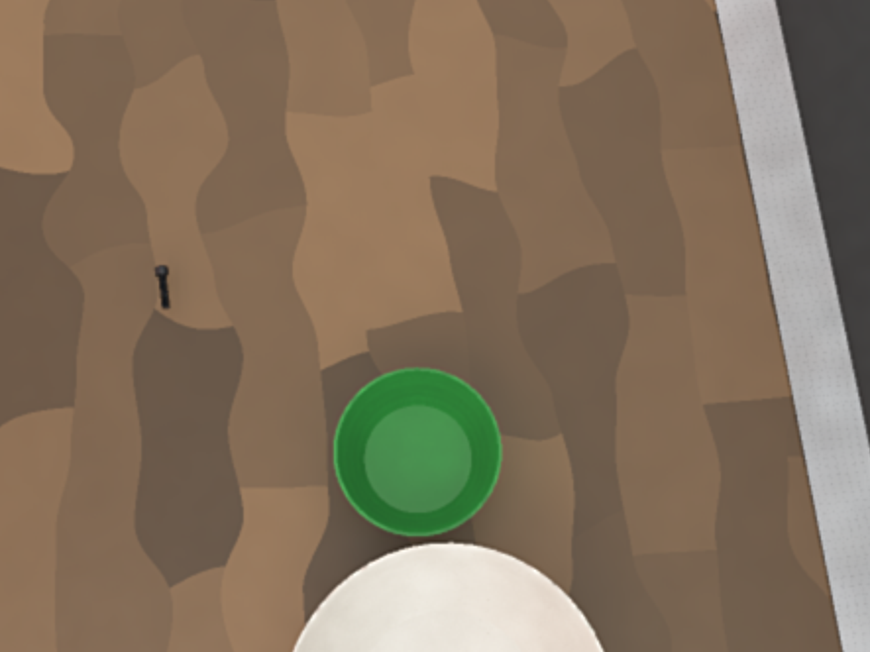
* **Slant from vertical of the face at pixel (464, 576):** 36 deg
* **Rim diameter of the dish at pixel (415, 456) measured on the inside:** 83mm
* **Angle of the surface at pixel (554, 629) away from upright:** 33 deg
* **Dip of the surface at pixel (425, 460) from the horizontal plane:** 0 deg
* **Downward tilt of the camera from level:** 76 deg
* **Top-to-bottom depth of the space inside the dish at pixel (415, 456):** 33mm
